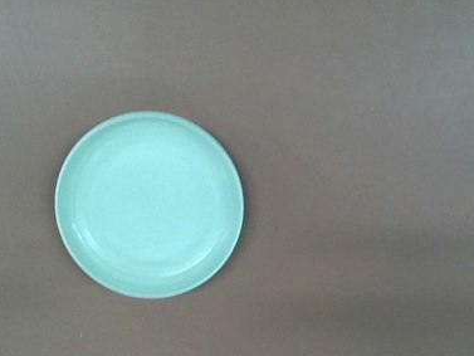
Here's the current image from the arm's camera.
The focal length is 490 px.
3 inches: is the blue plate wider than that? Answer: Yes
